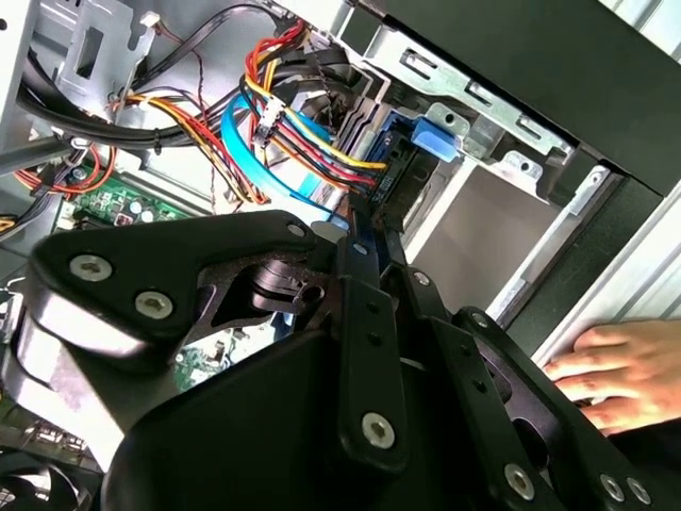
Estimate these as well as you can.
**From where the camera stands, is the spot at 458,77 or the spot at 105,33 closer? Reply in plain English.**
It's the spot at 458,77.

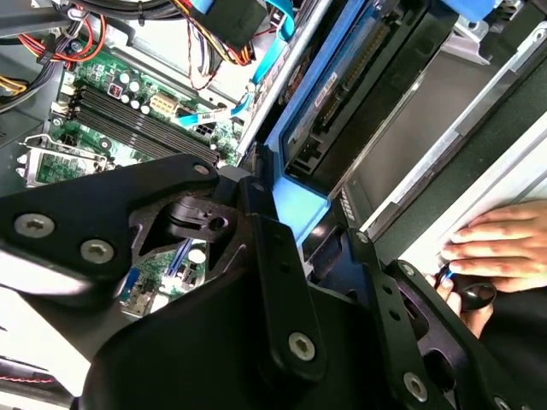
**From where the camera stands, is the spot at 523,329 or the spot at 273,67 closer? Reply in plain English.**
It's the spot at 273,67.

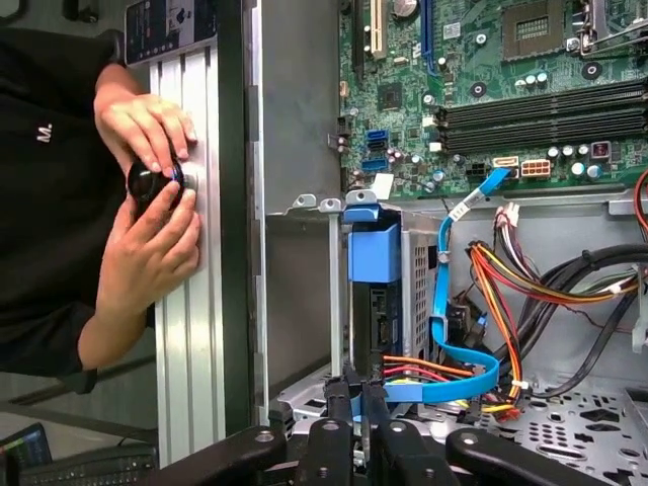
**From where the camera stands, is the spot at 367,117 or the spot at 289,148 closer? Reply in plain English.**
It's the spot at 289,148.

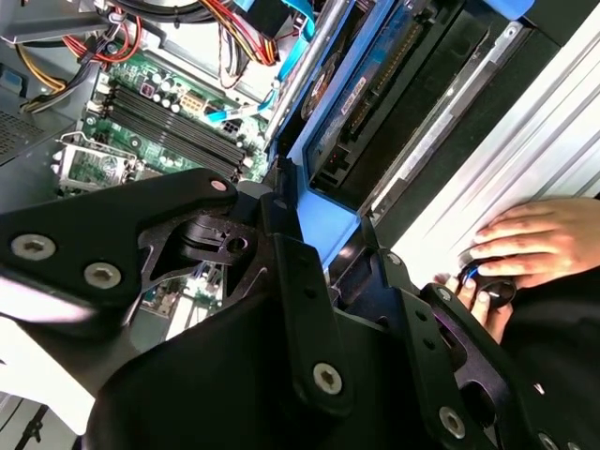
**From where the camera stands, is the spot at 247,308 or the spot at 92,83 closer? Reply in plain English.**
It's the spot at 247,308.

